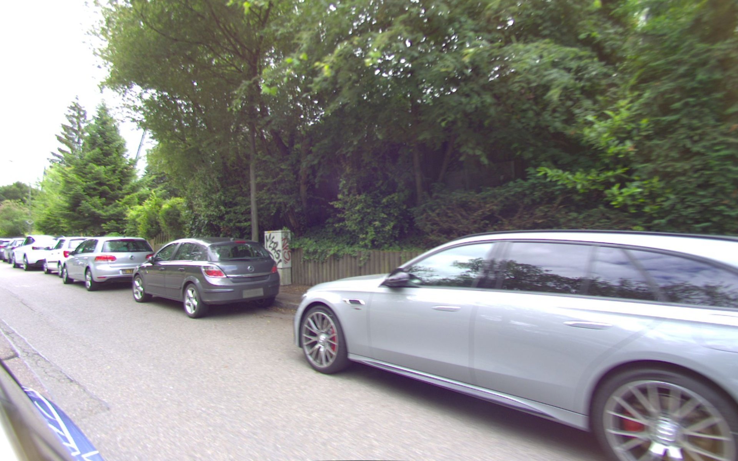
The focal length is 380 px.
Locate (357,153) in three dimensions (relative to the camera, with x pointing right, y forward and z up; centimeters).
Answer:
(-18, 1103, 213)

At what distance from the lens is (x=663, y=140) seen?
494 centimetres

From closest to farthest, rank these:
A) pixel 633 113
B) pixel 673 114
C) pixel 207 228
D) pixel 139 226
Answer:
pixel 673 114, pixel 633 113, pixel 207 228, pixel 139 226

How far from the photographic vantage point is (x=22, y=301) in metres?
8.68

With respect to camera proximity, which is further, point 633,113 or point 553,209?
point 553,209

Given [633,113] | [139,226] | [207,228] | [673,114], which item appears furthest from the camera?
[139,226]

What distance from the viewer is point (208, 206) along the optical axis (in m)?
12.4

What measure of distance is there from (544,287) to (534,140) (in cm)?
488

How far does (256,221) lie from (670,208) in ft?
36.0

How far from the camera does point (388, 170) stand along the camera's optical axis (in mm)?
9103

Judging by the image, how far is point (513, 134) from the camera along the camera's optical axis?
22.4ft

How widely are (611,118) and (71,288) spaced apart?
13.5m

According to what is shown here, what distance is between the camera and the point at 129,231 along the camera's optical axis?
2287 centimetres

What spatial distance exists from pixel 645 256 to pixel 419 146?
662 centimetres

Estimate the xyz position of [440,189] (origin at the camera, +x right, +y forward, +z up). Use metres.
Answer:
(1.81, 9.01, 0.89)

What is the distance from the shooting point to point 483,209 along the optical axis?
23.4 feet

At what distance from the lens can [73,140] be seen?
45.0 m

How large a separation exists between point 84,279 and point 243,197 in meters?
4.86

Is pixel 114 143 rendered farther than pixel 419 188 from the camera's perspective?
Yes

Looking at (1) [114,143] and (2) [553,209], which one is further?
(1) [114,143]

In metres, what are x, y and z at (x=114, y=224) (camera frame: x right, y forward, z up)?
(-15.31, 23.58, 0.27)

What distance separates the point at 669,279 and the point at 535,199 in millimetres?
4146

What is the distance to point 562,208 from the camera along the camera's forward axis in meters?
5.87
